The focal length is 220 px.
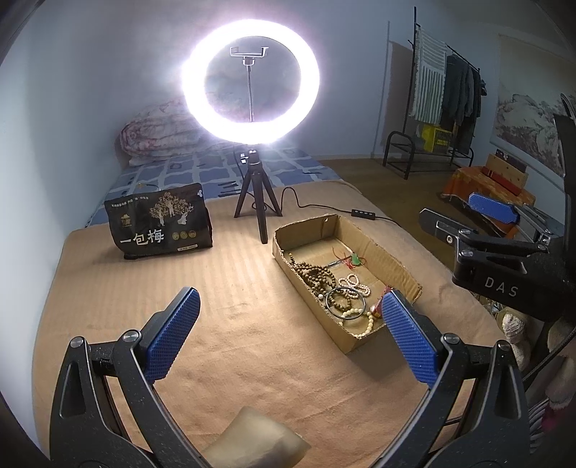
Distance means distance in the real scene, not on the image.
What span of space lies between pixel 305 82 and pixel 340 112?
1631 millimetres

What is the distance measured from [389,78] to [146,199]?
2295 millimetres

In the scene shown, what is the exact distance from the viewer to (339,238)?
1.629ft

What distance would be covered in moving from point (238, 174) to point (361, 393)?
2.674 feet

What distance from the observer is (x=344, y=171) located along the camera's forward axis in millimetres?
1775

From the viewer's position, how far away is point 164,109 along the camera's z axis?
87.4cm

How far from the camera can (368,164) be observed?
6.411 feet

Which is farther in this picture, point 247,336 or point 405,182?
point 405,182

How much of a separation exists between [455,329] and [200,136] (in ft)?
4.176

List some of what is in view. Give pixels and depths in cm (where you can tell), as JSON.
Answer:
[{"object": "black snack bag", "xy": [162, 223], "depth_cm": 41.5}, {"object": "lit ring light", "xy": [251, 78]}, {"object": "box", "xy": [306, 233], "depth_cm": 47.2}, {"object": "clothes rack", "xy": [446, 93], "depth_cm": 146.5}, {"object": "small tripod", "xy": [257, 202], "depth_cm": 48.5}]

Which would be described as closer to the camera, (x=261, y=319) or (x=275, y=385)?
(x=275, y=385)

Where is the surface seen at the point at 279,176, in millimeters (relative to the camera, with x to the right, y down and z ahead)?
(-36, -192, 825)

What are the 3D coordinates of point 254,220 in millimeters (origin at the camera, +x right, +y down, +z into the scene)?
(-89, -18, 567)

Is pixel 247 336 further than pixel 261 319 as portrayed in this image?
No

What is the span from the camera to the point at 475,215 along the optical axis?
48.09 inches

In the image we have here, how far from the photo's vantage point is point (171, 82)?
1.054 metres

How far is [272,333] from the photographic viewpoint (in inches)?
12.47

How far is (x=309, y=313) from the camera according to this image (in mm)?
350
